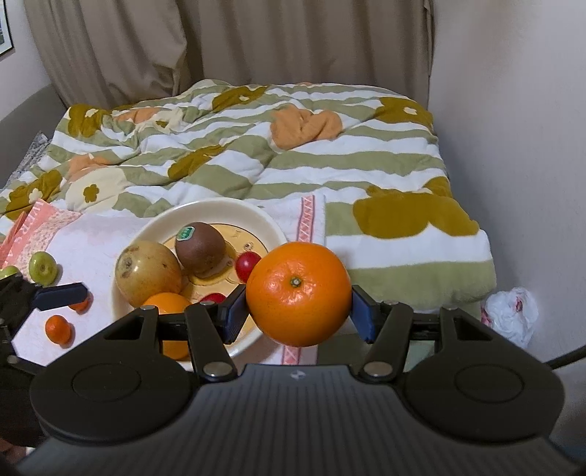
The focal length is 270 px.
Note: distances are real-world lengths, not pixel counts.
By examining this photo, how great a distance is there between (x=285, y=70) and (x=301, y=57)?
109 mm

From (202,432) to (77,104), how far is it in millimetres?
1494

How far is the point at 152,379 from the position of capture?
0.048m

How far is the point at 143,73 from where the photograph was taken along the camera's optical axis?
3.573 ft

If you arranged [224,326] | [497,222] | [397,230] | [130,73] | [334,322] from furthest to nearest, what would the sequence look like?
[130,73], [497,222], [397,230], [334,322], [224,326]

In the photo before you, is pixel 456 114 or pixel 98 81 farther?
pixel 98 81

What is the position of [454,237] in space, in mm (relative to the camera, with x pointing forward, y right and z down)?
(377, 248, 20)

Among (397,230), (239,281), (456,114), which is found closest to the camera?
(239,281)

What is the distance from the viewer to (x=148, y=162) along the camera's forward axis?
0.776m

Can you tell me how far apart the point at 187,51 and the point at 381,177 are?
113.3 cm

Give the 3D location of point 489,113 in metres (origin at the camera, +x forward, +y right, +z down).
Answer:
(0.584, 0.547, -0.317)

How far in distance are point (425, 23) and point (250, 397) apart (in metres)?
1.269

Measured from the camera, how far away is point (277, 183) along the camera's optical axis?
674 millimetres

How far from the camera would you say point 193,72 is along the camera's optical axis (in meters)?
1.172

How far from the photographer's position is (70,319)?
0.810ft

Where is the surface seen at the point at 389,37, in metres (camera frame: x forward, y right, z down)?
(0.983, 0.427, -0.861)

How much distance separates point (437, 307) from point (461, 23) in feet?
2.872

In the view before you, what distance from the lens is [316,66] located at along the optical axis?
1146 mm

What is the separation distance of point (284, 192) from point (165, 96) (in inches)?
43.05

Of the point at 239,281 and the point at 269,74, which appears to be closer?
the point at 239,281

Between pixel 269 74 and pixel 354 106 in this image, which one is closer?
pixel 354 106

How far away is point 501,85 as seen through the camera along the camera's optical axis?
0.491 meters

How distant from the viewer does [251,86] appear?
3.764ft
